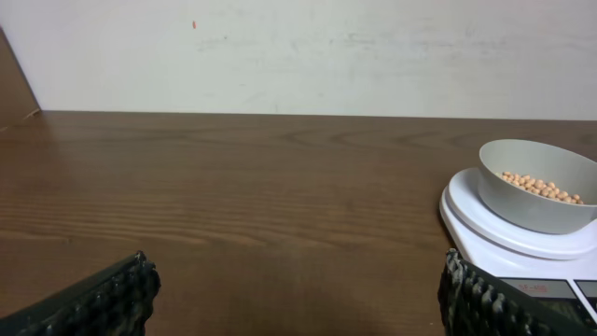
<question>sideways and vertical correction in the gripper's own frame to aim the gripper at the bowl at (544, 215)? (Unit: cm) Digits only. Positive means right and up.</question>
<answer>[21.7, -8.3]</answer>
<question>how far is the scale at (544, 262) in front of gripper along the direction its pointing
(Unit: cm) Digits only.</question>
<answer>13.9</answer>
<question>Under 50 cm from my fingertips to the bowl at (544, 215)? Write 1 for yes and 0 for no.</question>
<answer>1</answer>
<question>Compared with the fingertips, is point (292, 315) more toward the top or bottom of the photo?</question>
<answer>bottom</answer>
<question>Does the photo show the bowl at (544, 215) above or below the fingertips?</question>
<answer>above</answer>
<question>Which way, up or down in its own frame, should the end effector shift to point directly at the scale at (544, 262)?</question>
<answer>down</answer>
